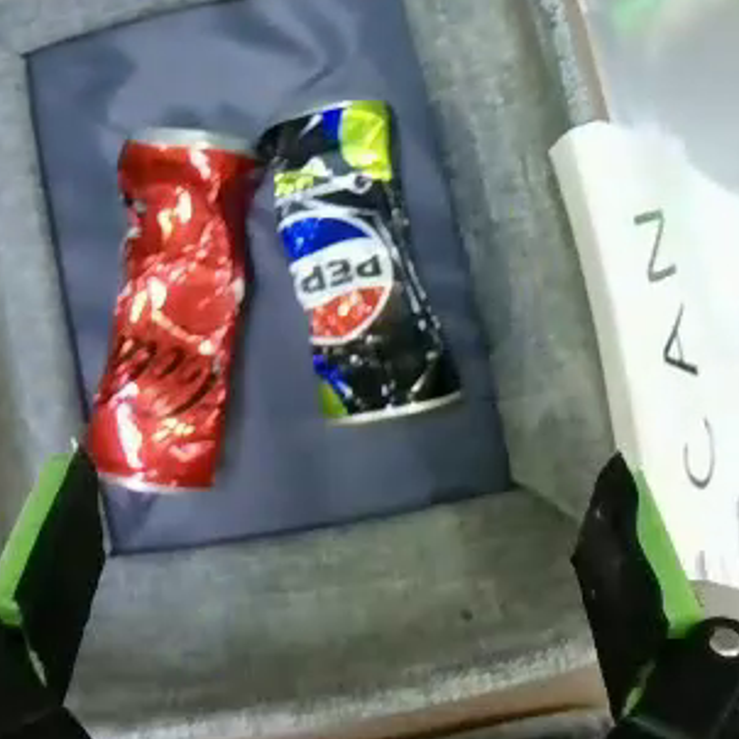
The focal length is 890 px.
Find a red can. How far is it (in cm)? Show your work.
Pixel: (172, 311)
Edge pixels: (153, 489), (192, 133)
Apparent size = √((192 − 153)² + (489 − 133)²) = 358 px
True size ≈ 13.4 cm
Distance = focal length × true size ÷ apparent size = 890 × 13.4 ÷ 358 = 33.3 cm
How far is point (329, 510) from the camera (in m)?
0.333
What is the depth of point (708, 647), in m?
0.093
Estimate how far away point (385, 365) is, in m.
0.324
